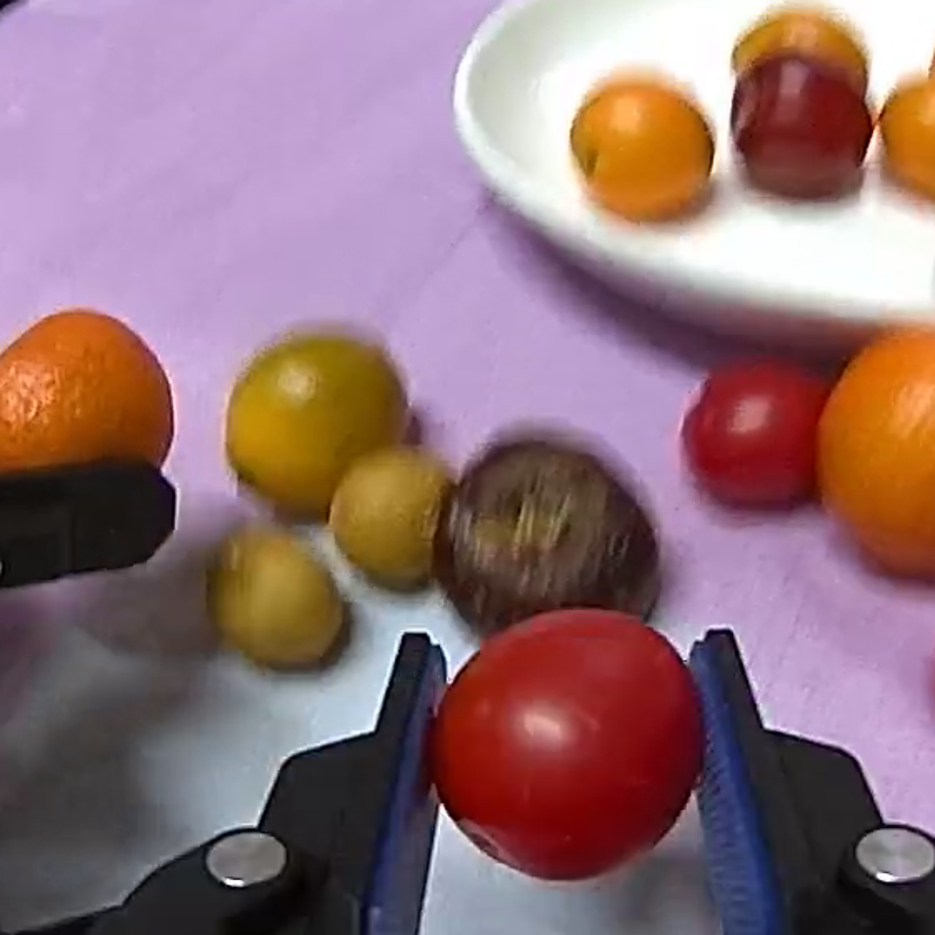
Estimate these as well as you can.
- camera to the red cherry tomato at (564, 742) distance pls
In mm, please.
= 99
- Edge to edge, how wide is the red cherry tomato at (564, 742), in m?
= 0.03
